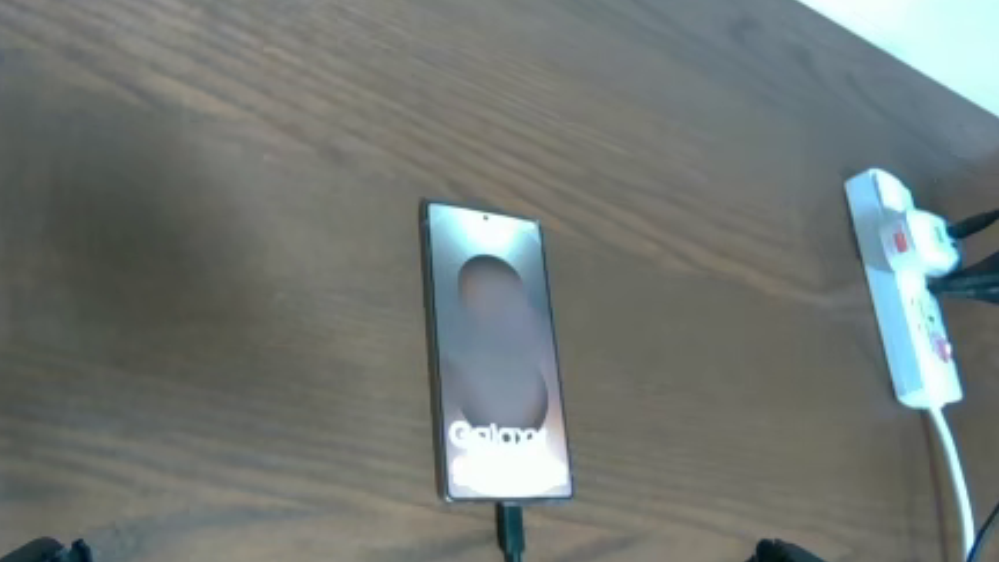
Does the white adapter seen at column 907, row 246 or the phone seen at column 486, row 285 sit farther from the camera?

I'd go with the white adapter.

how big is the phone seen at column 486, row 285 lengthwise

It measures roughly 15.9 cm.

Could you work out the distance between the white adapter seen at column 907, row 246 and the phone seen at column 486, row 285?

About 39.1 cm apart.

